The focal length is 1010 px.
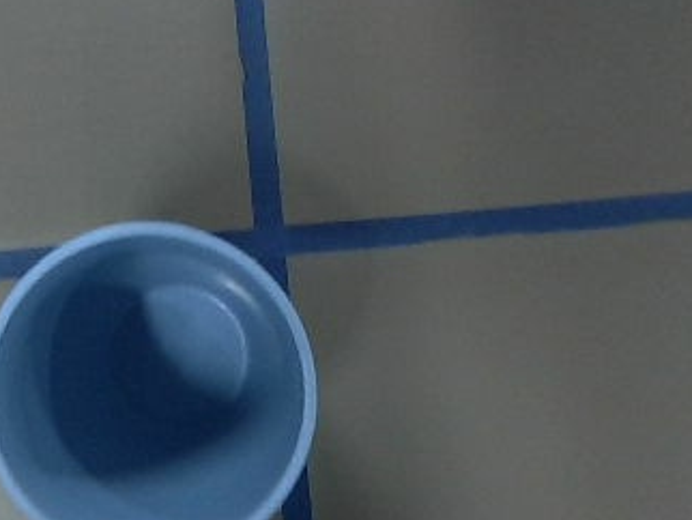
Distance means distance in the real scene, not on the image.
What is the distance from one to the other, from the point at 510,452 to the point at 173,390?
0.111m

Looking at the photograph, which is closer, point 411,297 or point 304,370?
point 304,370

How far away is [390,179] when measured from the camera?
32.9cm

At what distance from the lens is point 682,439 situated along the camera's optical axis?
1.108 feet

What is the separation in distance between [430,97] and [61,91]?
0.393ft

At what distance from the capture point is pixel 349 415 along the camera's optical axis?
1.079 feet

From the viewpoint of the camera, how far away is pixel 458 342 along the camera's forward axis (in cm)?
33.2

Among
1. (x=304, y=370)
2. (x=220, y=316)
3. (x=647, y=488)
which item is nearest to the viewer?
(x=304, y=370)

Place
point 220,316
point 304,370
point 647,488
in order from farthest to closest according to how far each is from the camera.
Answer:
point 647,488 > point 220,316 > point 304,370

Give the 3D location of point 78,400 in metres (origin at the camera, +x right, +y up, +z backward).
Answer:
(-0.082, -0.043, -0.302)

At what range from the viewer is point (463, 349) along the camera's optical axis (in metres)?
0.332

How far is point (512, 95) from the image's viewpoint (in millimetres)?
332

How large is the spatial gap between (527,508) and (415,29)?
0.159 m

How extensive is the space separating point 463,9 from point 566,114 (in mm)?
48

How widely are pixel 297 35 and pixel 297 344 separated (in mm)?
116

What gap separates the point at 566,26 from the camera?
333 millimetres

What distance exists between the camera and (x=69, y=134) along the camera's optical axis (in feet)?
1.045

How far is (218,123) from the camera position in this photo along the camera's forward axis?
0.323 meters

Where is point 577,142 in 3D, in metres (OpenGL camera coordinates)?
(0.074, 0.038, -0.334)

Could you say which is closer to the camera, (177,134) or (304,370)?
(304,370)

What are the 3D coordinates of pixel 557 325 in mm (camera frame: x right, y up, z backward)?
(68, -21, -334)

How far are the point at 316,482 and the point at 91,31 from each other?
6.46 inches
